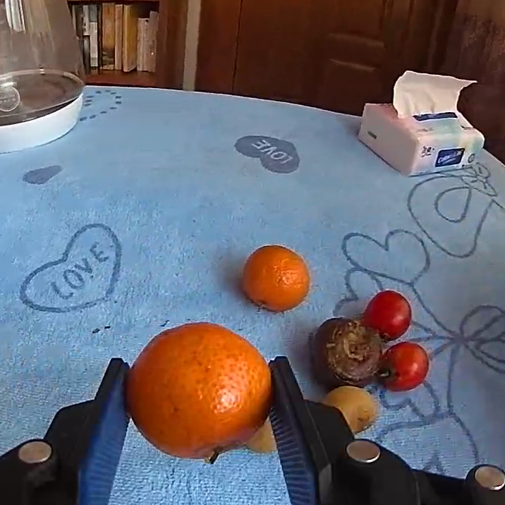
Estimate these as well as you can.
**Would a right-to-left scan of this photo reach the dark brown fruit at 345,348 before the orange at 197,392?**
yes

**Which direction, left or right, would the tissue pack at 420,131 need to go to end up on the other side of the orange at 197,392 as seen by the camera?**
left

**In OpenGL-style texture coordinates with v = 0 at the bottom of the image, which has the greater v, the dark brown fruit at 345,348 or the tissue pack?**
the tissue pack

**A robot ignoring depth compares the image sizes of the tissue pack and the dark brown fruit at 345,348. Would it overestimate or underestimate the true size of the tissue pack relative to the dark brown fruit at 345,348?**
underestimate

**Where would the tissue pack land, bottom or top, once the image is given a quarter-turn clockwise?**
bottom

